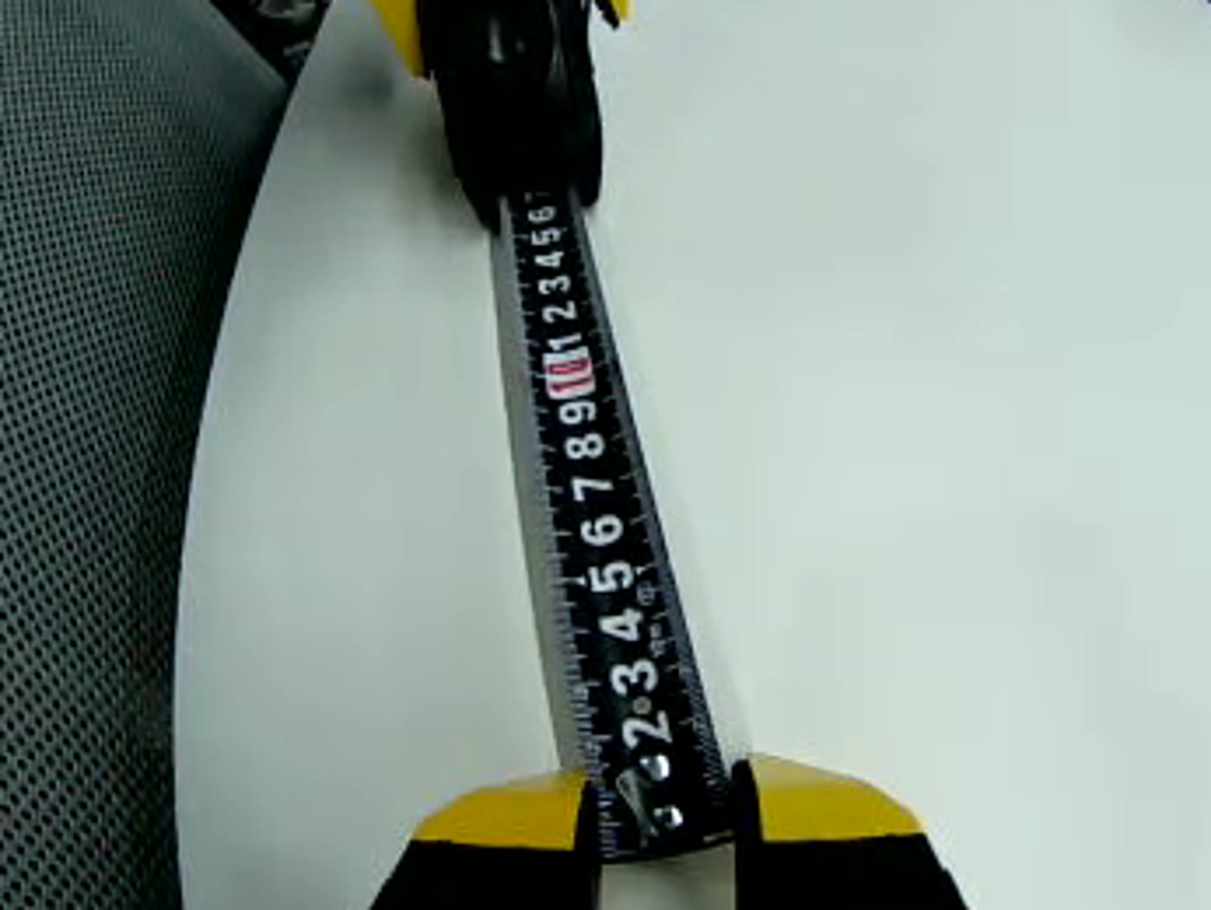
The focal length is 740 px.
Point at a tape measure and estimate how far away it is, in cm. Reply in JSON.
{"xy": [614, 638], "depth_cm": 13.2}
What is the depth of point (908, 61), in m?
0.26
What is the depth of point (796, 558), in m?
0.15
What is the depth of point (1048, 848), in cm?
10.9
